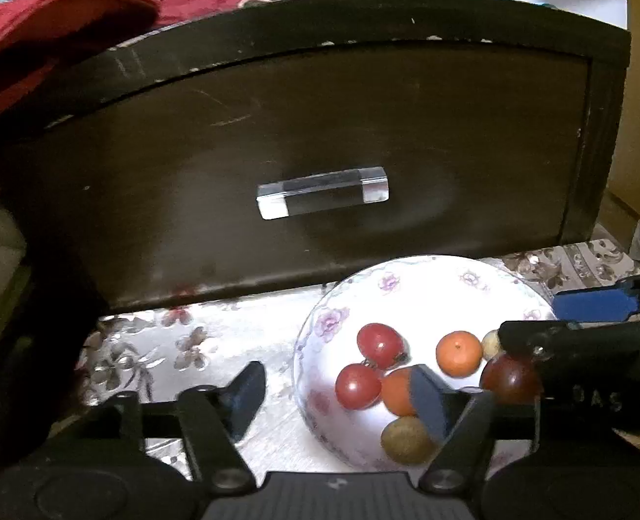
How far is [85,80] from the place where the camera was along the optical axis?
0.19m

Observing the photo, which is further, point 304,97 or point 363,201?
point 363,201

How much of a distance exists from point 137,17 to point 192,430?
0.27m

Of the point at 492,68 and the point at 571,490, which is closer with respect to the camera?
the point at 571,490

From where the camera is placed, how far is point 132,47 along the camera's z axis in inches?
7.08

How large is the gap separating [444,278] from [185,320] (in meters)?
0.22

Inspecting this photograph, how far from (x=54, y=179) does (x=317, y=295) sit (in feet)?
0.79

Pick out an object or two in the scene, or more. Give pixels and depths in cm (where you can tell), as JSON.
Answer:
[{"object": "white floral plate", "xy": [431, 278], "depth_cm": 27.0}, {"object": "dark red fruit", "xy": [509, 378], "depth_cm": 17.1}, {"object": "clear handle", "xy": [323, 192]}, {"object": "tan longan", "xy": [406, 438], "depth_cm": 16.8}]

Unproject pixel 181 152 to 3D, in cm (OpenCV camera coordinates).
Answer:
(-9.6, -7.6, 23.3)

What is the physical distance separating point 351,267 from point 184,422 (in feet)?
0.78

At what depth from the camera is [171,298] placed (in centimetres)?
31.0

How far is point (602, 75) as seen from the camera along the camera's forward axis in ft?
0.65

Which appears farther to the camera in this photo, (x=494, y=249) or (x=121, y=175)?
(x=494, y=249)

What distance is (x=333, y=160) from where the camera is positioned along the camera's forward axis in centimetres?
24.7

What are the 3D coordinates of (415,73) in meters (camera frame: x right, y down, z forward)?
(0.061, -0.123, 0.211)

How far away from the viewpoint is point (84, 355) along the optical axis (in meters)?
0.28

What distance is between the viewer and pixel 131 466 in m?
0.06

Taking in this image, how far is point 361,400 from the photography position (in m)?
0.20
